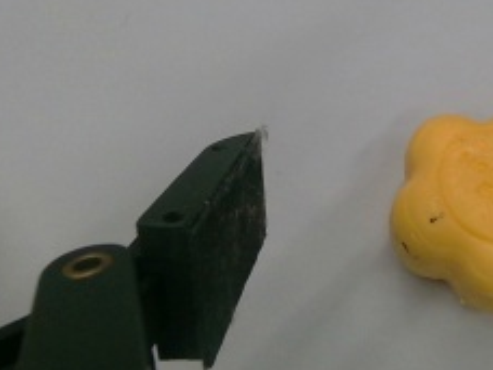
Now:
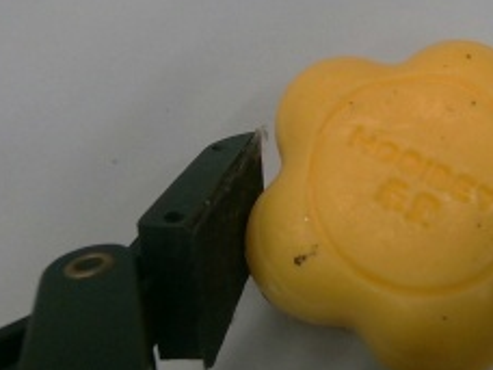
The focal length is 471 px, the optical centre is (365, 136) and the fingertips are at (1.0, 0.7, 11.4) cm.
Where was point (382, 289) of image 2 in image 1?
[476, 242]
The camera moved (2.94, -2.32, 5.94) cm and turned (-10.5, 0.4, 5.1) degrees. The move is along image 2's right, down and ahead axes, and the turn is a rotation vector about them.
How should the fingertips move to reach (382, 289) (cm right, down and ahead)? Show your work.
Same point in image 1: (476, 242)
Lens distortion: small
Corrected for the turn = (476, 242) rotated by (10.5, -0.4, -5.1) degrees = (475, 144)
Shift in y = 144 − 289 = -145 px
Pixels from centre = 144 − 136 = 8 px
Depth = (focal length × move down − pixels from centre × move ahead) / shift = (471 × (-2.32) − 8 × 5.94) / (-145) = (-1092.72 − 47.52) / (-145) = -1140.24 / (-145) = 7.9 cm
Right of the camera = (x − centre x) × depth / focal length = (382 − 365) × 7.9 / 471 = 0.3 cm
Down from the camera = (y − centre y) × depth / focal length = (289 − 136) × 7.9 / 471 = 2.6 cm
From the fingertips = (right, down, depth) − fingertips = (0.3, 2.6, 7.9) − (1.0, 0.7, 11.4) = (-0.7, 1.9, -3.5) cm
Would closing now pinch that exact spot? maybe
